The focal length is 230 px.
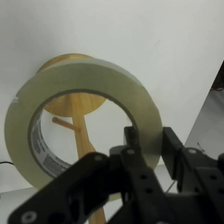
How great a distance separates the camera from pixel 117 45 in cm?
44.3

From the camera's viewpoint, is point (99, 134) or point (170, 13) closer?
point (170, 13)

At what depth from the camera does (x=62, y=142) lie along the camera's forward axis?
2.006ft

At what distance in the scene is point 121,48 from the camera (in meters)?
0.451

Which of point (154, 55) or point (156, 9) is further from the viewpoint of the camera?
point (154, 55)

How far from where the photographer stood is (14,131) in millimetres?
153

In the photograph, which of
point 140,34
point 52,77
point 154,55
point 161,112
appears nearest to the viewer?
point 52,77

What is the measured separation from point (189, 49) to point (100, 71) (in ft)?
1.334

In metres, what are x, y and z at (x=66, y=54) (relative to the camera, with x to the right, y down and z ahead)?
(-0.086, -0.109, 0.429)

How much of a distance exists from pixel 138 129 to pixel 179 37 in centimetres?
36.9

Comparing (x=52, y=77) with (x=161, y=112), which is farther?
(x=161, y=112)

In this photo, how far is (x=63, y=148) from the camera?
24.89 inches

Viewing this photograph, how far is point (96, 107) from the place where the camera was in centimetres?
52.9

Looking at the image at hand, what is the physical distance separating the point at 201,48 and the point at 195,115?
229 millimetres

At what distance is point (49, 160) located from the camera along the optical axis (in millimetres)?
179

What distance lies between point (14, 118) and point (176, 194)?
0.110 m

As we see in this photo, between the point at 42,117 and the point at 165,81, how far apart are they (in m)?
0.301

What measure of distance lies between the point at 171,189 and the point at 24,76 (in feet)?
2.065

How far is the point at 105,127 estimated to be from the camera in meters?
0.610

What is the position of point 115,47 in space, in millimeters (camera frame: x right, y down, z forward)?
(7, -126, 447)

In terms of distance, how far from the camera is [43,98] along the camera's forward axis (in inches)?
5.76

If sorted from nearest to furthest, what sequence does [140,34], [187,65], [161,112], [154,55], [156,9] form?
[156,9]
[140,34]
[154,55]
[187,65]
[161,112]

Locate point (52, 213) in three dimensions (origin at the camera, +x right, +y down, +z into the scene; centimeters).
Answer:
(-2.2, 3.8, 8.4)
